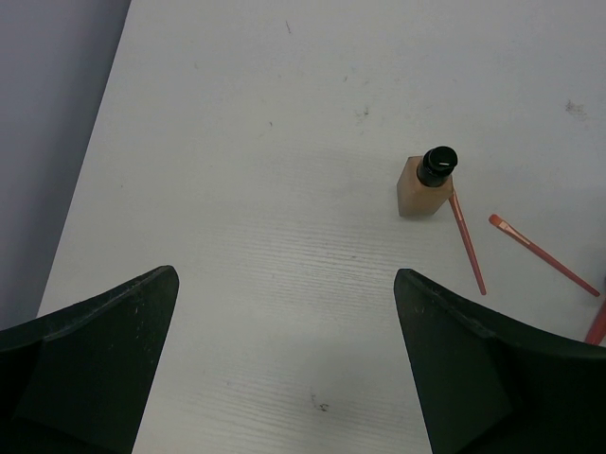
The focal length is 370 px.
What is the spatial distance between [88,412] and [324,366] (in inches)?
9.76

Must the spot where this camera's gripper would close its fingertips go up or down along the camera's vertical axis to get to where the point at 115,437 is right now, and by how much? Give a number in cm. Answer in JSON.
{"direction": "down", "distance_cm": 4.0}

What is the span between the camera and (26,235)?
1.229 ft

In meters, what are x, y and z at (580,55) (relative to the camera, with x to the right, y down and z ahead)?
(0.272, -0.171, 0.353)

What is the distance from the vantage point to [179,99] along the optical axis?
15.41 inches

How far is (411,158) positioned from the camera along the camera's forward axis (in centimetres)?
28.0

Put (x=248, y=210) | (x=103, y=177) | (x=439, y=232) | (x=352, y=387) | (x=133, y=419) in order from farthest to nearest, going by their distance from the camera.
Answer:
1. (x=103, y=177)
2. (x=248, y=210)
3. (x=439, y=232)
4. (x=352, y=387)
5. (x=133, y=419)

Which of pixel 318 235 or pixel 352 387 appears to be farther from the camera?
pixel 318 235

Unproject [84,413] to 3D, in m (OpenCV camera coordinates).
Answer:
(-0.051, 0.043, 0.087)

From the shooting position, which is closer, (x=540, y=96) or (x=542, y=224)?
(x=542, y=224)

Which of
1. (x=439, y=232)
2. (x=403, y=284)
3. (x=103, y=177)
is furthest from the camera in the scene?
(x=103, y=177)

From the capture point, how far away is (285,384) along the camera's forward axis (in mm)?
315

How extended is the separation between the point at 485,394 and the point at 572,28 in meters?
0.432

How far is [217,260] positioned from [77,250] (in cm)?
14.6

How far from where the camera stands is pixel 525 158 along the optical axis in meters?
0.336

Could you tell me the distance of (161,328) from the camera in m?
0.135

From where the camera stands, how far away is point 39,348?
72 millimetres

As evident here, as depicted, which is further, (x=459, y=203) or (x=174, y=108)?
(x=174, y=108)

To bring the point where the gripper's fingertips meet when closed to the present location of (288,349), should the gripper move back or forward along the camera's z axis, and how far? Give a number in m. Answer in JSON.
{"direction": "forward", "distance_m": 0.172}

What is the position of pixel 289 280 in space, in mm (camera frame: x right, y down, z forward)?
(-9, 43, 335)

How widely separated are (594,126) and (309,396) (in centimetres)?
35.4

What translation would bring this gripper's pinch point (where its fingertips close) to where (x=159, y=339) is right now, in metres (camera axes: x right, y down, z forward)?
(-0.045, 0.021, -0.017)

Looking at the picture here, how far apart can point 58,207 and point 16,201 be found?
38 mm

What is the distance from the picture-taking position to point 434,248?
0.327 m

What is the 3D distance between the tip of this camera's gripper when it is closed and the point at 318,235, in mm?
194

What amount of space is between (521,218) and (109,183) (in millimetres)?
397

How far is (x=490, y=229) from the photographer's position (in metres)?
0.325
